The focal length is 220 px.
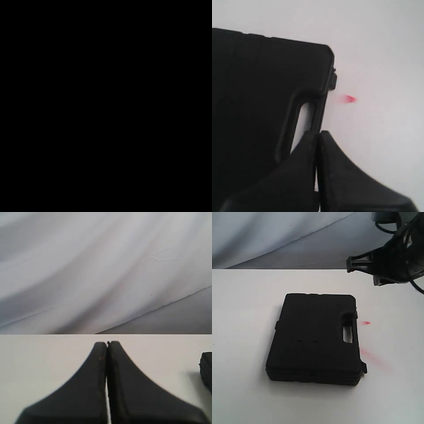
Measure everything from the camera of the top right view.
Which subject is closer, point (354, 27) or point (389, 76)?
point (389, 76)

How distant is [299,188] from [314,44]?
292 mm

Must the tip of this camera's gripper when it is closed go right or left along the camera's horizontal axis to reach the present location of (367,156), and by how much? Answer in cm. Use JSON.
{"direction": "right", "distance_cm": 7.6}

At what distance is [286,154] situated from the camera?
30.0cm

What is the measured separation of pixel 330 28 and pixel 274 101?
0.184m

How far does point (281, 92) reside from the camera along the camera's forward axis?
31.0 cm

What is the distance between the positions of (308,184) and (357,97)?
305mm

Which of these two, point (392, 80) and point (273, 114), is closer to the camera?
point (273, 114)

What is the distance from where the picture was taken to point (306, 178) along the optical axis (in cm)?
7.1

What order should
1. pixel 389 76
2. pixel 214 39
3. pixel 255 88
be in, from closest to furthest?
pixel 255 88
pixel 214 39
pixel 389 76

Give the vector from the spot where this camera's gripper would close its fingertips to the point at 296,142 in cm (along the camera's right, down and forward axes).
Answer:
(-3.4, 2.9, 22.6)

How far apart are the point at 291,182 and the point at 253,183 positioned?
238 mm

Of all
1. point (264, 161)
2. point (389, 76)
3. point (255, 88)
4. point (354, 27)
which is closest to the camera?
point (264, 161)

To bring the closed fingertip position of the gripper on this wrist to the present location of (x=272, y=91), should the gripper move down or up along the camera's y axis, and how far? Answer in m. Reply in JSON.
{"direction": "up", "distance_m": 0.050}

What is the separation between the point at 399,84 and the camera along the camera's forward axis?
36.4 centimetres

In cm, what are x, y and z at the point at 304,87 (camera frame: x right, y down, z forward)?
(-1.9, -2.6, 31.1)

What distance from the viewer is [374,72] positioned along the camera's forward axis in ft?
1.216

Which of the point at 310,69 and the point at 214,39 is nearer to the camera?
the point at 310,69

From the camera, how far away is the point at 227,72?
1.054 ft

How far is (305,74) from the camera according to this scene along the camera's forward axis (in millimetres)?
316

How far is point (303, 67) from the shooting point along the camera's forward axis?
1.045 feet

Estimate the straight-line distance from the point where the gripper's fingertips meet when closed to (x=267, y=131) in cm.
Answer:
18.8

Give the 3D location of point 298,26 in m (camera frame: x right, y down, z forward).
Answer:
(-0.036, -0.147, 0.400)

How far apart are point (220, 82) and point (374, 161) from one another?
0.842ft

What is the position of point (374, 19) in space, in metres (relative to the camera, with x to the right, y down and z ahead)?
(0.103, -0.157, 0.396)

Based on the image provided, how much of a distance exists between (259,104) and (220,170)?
0.324 ft

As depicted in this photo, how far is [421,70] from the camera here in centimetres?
36.8
